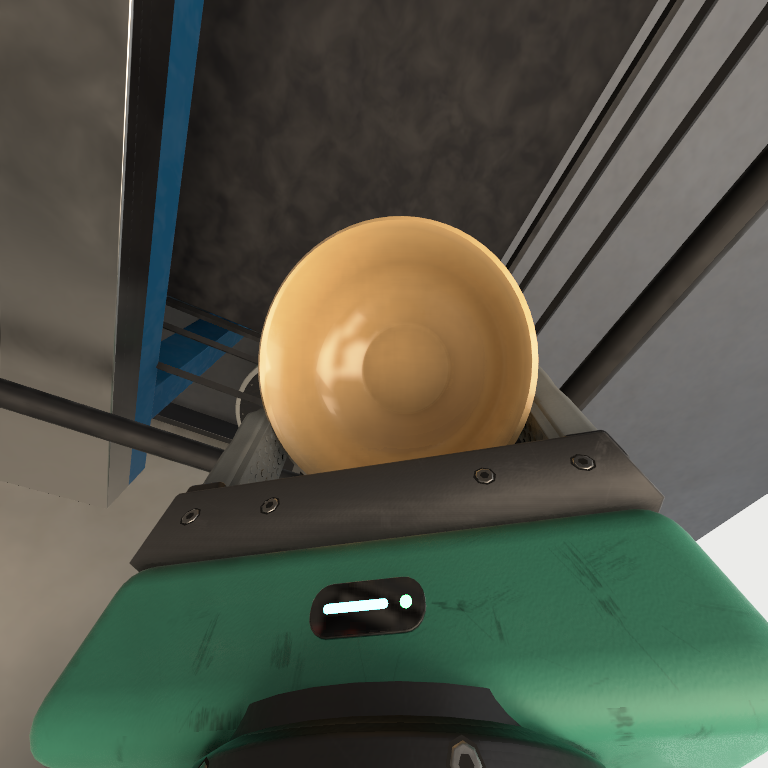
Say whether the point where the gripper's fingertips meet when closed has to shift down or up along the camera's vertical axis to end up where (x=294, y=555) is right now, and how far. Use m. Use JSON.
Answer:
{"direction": "down", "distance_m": 0.038}

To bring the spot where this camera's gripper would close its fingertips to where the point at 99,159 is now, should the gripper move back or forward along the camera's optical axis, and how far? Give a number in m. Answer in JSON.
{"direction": "forward", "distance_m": 0.075}

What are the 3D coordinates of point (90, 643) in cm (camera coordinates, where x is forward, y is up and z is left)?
(5.5, -4.6, 5.2)

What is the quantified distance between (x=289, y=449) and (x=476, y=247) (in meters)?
0.103

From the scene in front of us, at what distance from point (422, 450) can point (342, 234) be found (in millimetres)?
95

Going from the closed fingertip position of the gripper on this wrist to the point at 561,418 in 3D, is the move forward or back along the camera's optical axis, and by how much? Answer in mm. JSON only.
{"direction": "back", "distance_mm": 68}

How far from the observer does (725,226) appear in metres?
0.216

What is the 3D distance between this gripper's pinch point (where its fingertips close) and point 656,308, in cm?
22.8

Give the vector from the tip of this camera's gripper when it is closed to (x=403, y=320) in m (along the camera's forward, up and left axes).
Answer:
(-0.014, 0.026, -0.007)

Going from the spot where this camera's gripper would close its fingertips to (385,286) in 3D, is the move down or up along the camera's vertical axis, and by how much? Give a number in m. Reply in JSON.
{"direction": "up", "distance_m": 0.041}

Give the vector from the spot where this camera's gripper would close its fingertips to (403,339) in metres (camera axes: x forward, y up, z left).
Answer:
(-0.013, 0.017, -0.007)

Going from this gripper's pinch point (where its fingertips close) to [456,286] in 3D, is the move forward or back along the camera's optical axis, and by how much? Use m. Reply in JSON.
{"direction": "back", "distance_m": 0.034}

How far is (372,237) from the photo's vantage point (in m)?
0.120

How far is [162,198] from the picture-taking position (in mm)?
297

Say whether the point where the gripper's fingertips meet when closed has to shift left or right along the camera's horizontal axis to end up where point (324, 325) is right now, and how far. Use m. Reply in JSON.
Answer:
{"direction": "left", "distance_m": 0.031}

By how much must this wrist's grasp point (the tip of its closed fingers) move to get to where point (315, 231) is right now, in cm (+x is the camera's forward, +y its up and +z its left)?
(33.3, 23.8, 11.1)

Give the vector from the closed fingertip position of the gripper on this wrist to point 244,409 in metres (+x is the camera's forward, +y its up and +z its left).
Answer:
(0.964, -0.096, 0.505)

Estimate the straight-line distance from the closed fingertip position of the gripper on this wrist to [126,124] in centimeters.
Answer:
27.6

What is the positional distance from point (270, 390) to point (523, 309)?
0.102 metres

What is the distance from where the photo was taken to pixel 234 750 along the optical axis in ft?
0.121
